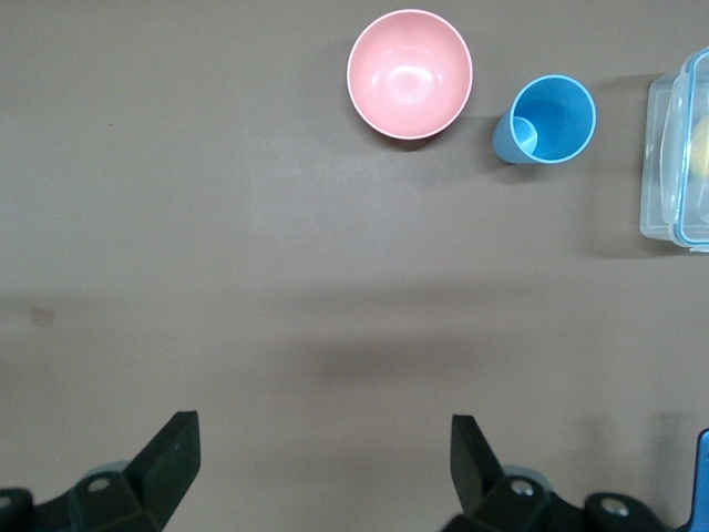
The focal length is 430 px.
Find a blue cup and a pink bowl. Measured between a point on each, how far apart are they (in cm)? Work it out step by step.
Blue cup: pixel (547, 126), depth: about 48.7 cm
Pink bowl: pixel (410, 67), depth: about 49.3 cm
Difference in the image plane: about 17.2 cm
Depth difference = 49.3 - 48.7 = 0.6 cm
Total distance = sqrt(difference in the image plane^2 + depth difference^2) = sqrt(17.2^2 + 0.6^2) = 17.2 cm
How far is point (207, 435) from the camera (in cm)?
56.3
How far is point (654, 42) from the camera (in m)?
0.503
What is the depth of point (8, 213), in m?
0.534
